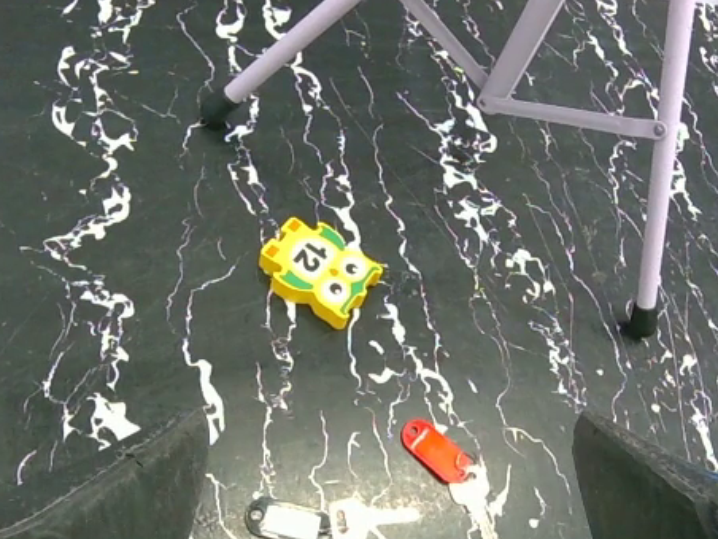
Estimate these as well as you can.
**Question:** Working up from the photo's lower edge, would the yellow owl block at (312, 267) be met later than the red key at (432, 449)?
**Answer:** yes

**Question:** Turn the photo upside down with a half-turn. Is the yellow owl block at (312, 267) then to the left or right of the red key at (432, 449)?
**Answer:** right

